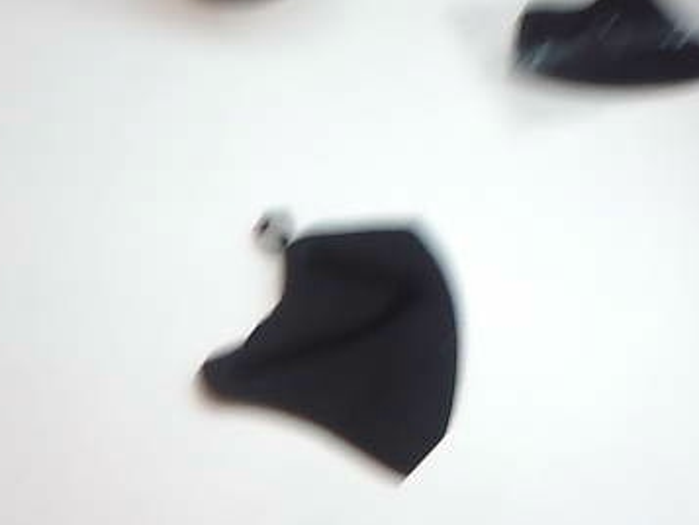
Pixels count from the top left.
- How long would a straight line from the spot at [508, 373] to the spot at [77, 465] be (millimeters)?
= 182
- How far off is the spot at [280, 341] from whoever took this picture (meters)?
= 0.400
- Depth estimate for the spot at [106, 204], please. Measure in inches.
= 17.9
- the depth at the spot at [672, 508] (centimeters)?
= 34.8
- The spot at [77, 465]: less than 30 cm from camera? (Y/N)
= N
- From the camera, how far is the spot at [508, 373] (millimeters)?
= 386
